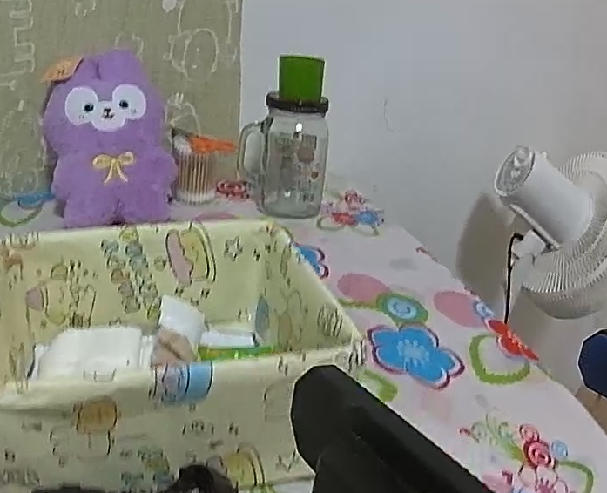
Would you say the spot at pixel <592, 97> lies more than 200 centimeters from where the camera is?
Nope.
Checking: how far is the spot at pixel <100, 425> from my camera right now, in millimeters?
223 millimeters.
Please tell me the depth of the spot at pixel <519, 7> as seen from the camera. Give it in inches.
32.4 inches.
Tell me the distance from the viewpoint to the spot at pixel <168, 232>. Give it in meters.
0.359 meters.
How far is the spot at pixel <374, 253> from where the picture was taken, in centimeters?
59.2 centimeters.
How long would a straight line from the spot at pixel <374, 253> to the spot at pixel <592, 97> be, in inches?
29.2 inches.
